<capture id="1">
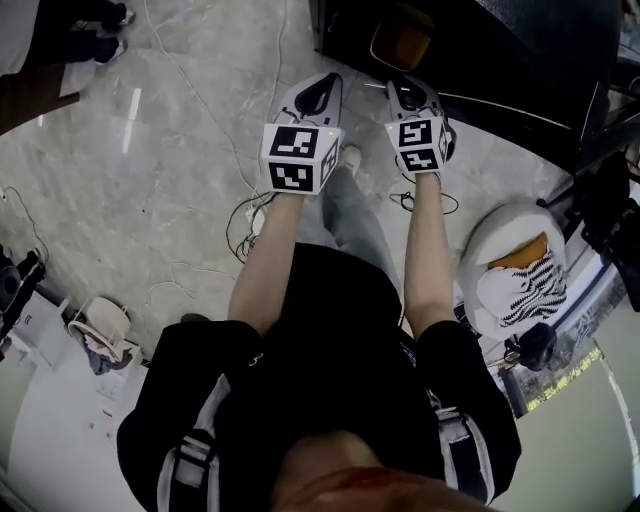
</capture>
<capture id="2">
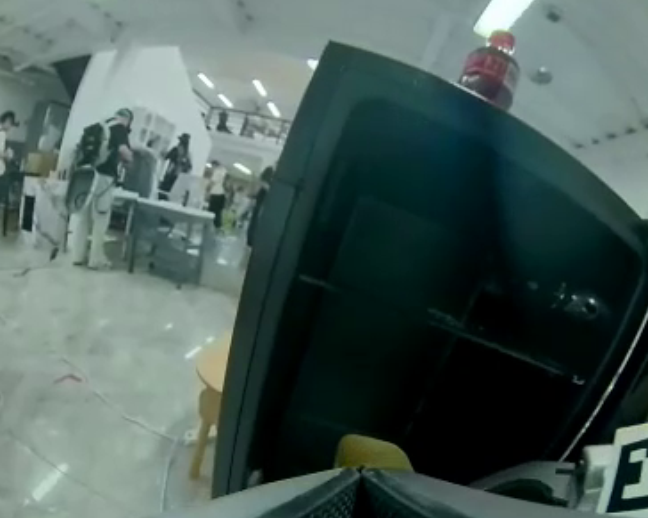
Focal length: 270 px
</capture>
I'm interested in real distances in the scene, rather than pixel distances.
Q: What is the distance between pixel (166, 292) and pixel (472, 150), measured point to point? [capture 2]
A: Somewhere around 2.703 m.
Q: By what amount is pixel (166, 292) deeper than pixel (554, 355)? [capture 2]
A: Roughly 2.130 m farther from the camera.
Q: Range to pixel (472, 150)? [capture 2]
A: It's about 0.189 m away.
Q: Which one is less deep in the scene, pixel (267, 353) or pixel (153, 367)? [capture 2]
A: Pixel (267, 353) is nearer the lens.
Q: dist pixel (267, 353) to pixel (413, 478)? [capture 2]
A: Looks like 0.149 m.
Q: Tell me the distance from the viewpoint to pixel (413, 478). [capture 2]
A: Depth: 0.074 m.
